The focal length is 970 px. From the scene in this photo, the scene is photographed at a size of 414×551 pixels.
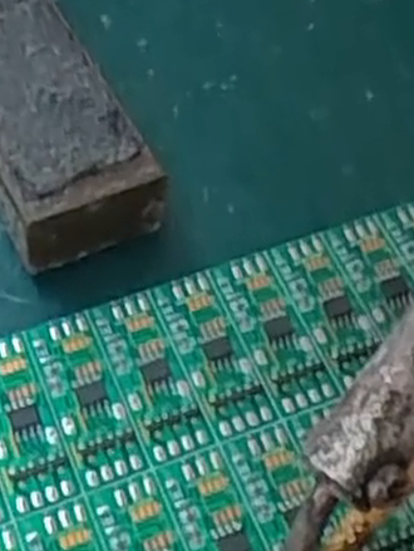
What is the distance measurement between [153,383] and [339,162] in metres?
0.066

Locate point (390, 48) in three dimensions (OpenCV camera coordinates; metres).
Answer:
(0.042, -0.052, 0.225)

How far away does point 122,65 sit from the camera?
0.216 metres

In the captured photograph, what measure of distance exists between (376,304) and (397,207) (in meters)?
0.023

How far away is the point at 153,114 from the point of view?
0.207m

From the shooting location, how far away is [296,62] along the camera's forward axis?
8.68 inches

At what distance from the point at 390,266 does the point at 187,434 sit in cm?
5.2

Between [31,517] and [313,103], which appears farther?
[313,103]

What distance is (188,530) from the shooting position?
0.157 m

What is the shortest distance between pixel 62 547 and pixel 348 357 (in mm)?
61

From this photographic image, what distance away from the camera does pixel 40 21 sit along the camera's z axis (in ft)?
0.638

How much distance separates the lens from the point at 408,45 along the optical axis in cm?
22.5

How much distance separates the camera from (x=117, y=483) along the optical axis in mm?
160

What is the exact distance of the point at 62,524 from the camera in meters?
0.155

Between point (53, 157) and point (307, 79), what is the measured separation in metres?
0.070

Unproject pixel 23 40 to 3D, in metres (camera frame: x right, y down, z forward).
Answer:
(-0.037, -0.047, 0.190)

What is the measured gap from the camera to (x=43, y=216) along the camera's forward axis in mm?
168

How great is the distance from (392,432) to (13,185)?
0.080 m

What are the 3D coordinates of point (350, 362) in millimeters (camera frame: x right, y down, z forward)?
(26, 15, 176)
